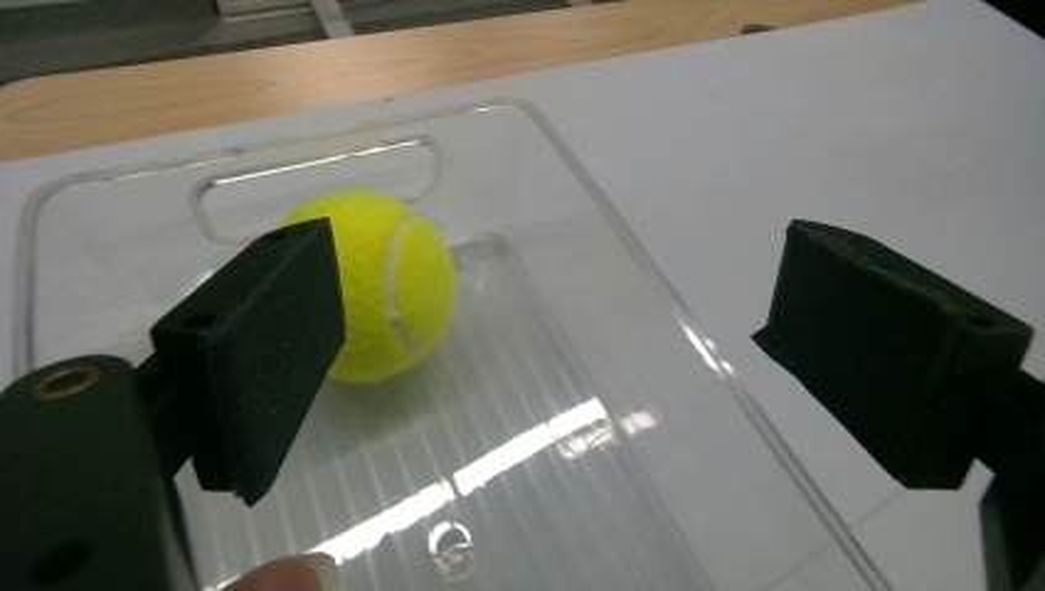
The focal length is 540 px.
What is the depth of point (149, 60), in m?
1.35
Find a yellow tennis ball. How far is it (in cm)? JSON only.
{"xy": [393, 252], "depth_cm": 16.6}
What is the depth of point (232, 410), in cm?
6.8
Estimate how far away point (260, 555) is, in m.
0.17
